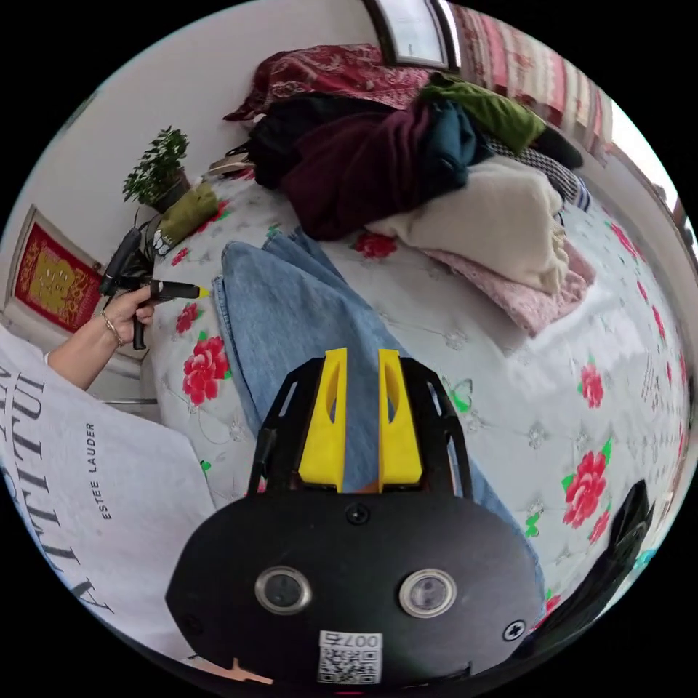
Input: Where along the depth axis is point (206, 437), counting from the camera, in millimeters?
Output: Approximately 329 mm
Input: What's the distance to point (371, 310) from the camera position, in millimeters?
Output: Approximately 348 mm
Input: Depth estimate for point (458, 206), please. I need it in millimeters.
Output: Approximately 246 mm
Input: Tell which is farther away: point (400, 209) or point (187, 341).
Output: Point (187, 341)
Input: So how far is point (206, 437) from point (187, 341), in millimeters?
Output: Approximately 248 mm
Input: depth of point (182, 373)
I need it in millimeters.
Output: Approximately 386 mm
